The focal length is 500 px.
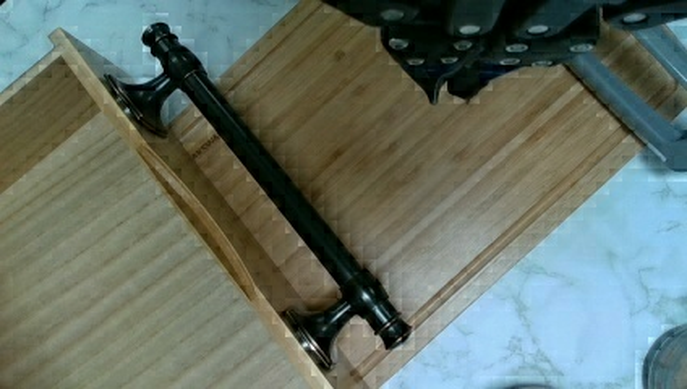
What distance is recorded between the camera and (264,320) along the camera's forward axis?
33.5 cm

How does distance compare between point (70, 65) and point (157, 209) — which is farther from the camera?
point (157, 209)

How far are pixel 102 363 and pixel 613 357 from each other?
429 millimetres

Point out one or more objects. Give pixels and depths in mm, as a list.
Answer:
- long black bar handle [276,190]: 383 mm
- flat cutting board [470,195]: 425 mm

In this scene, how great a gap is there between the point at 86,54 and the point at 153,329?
0.235 metres

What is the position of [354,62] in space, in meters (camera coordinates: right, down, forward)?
(0.003, -0.115, 0.452)

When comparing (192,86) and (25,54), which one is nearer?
(192,86)

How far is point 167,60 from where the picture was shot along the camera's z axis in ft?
1.318

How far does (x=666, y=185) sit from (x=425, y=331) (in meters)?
0.235

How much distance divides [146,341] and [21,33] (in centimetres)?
33.2

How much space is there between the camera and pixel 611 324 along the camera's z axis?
0.407 m

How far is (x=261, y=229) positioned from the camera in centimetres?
43.8

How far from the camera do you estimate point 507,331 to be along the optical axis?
41.5 centimetres

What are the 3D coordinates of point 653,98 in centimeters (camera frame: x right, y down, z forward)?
(25.4, -7.7, 42.1)

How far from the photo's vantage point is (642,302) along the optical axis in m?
0.407

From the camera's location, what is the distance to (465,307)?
415 mm

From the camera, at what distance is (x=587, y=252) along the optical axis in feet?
1.366
